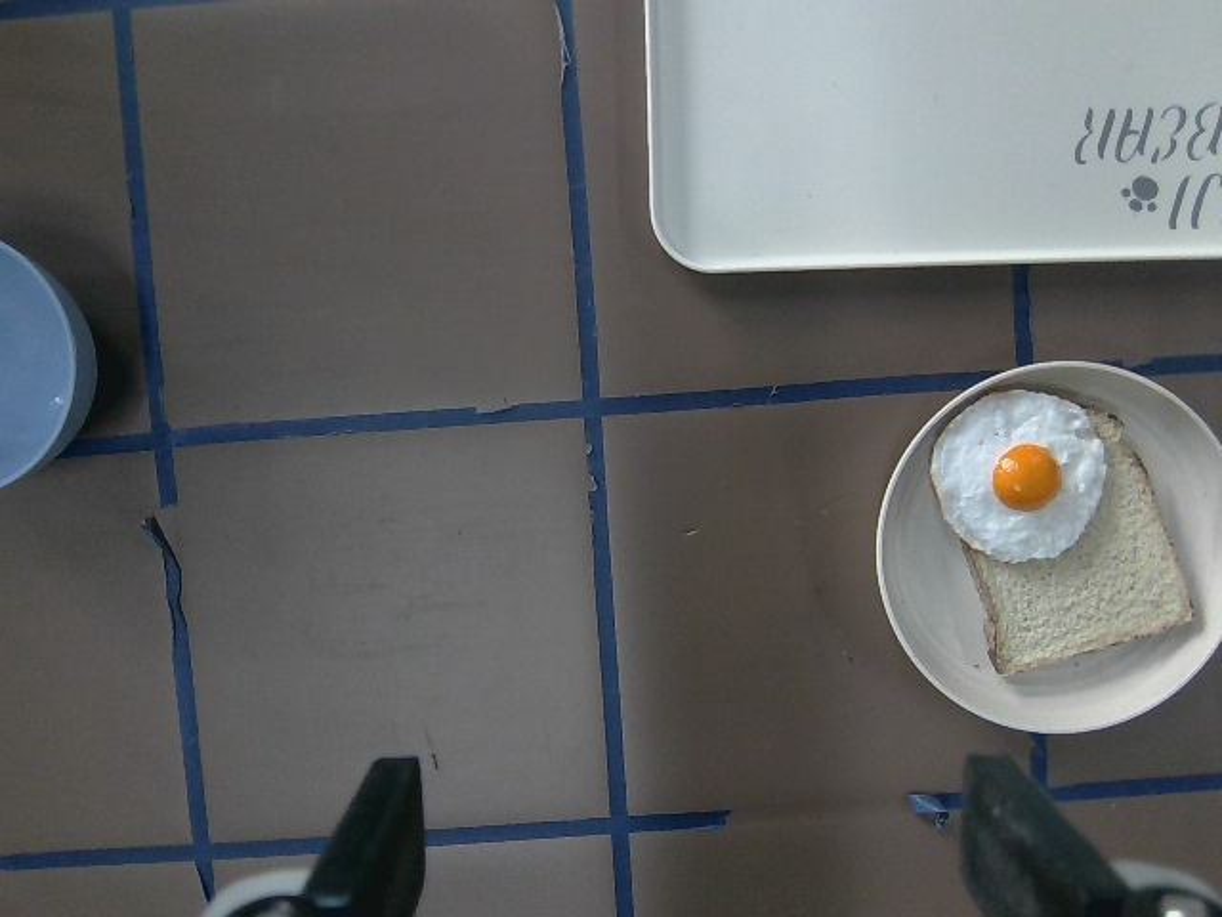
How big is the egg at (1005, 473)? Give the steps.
Actual span ≈ 8.9 cm
Endpoints: (933, 460), (1100, 491)
Apparent span = √((1100 - 933)² + (491 - 460)²) = 170 px
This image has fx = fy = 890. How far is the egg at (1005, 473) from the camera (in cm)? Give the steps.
Depth = focal length × actual span / apparent span = 890 × 8.9 / 170 = 46.6 cm
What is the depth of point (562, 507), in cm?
49.3
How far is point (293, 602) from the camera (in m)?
0.50
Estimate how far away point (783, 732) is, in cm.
50.0
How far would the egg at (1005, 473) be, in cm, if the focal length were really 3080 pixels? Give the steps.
Depth = focal length × actual span / apparent span = 3080 × 8.9 / 170 = 161.2 cm
